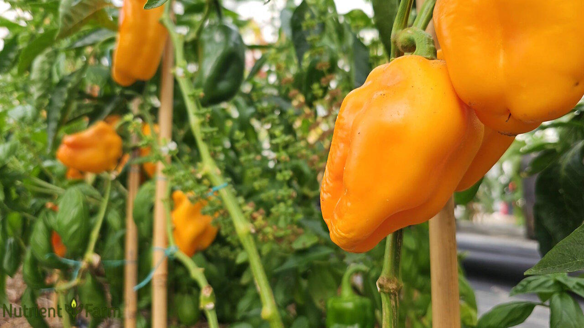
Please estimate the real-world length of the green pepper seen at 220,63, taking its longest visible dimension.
8.9 cm.
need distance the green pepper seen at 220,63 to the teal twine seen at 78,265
32.6 cm.
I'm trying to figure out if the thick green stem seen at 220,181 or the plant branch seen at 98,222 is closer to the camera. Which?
The thick green stem.
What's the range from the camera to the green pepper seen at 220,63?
65.4 cm.
